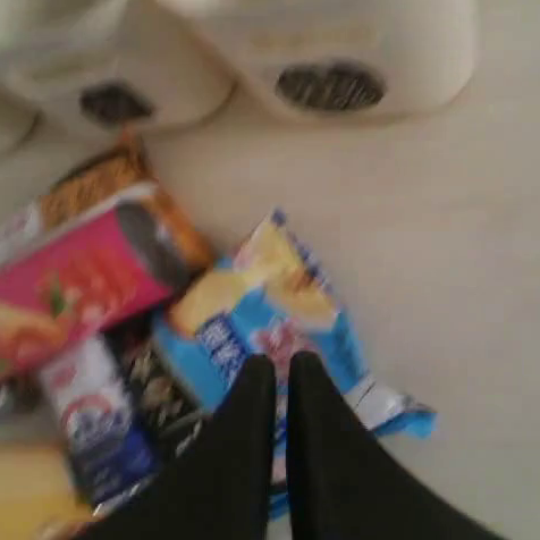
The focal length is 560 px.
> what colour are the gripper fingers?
black
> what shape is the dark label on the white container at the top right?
oval
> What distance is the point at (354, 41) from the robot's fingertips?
Around 0.232 metres
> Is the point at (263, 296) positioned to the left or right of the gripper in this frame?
Left
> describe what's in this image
A blurry view of several colourful snack-like packets on a pale surface, with white containers behind them and dark gripper fingers at the bottom edge.
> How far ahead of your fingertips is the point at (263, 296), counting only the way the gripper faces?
Around 0.203 metres
